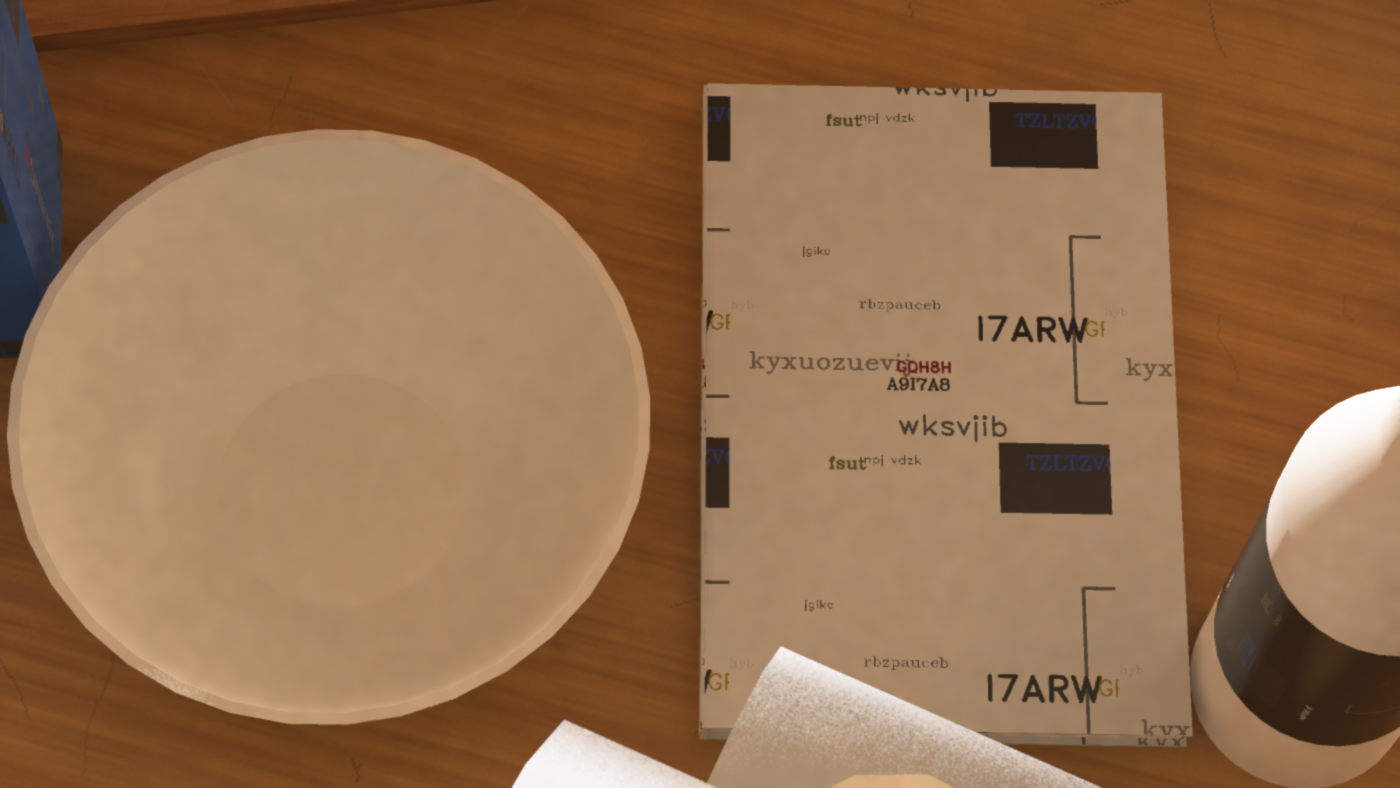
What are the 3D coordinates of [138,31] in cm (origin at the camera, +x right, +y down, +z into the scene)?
(-16.2, -10.4, 103.5)

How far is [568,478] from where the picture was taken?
971mm

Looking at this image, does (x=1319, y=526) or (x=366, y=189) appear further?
(x=366, y=189)

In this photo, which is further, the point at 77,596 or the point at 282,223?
the point at 282,223

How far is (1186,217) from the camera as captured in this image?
103.1 cm

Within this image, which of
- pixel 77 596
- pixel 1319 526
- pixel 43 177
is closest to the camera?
pixel 1319 526

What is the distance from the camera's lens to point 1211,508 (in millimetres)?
997

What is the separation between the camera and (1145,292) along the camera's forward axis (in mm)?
1009

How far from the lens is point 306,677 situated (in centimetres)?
95.1

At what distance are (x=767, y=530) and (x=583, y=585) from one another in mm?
75

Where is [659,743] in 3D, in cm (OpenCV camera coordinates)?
(-1.1, 9.4, 96.6)

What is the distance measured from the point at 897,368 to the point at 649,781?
1.733 ft

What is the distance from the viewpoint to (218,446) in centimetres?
98.9

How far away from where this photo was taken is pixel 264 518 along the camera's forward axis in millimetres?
982

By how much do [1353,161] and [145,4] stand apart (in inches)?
13.84

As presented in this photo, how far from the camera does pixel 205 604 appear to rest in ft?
3.169

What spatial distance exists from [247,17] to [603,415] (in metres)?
0.171
